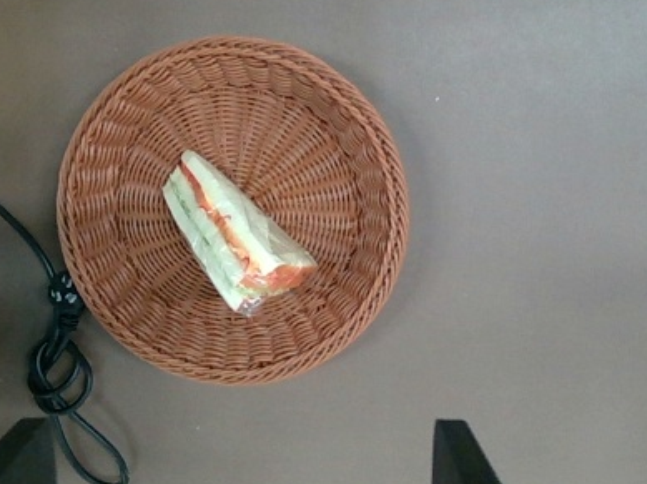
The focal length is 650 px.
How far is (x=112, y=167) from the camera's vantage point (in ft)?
1.820

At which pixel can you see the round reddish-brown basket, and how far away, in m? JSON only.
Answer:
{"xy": [128, 298], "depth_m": 0.568}

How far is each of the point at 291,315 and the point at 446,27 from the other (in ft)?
0.941

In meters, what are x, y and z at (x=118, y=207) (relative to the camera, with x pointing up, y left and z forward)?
(0.032, 0.184, 0.570)

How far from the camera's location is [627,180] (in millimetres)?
583

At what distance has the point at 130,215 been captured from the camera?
1.875ft

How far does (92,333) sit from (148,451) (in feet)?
0.433

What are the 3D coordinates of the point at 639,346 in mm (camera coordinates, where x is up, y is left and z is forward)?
(-98, -295, 617)

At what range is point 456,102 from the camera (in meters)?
0.567

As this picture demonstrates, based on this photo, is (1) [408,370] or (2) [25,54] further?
(1) [408,370]

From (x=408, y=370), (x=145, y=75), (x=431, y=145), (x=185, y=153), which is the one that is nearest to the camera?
(x=145, y=75)

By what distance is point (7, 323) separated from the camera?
1.991 feet

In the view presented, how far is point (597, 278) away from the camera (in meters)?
0.602

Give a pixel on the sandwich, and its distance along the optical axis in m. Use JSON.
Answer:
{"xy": [237, 235], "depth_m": 0.485}

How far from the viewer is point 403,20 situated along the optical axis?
55.2 centimetres

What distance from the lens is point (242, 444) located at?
2.087 ft

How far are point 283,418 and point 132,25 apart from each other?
0.390 meters

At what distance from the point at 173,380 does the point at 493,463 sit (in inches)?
12.65

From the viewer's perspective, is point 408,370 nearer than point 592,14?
No

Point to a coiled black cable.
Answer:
[62, 365]
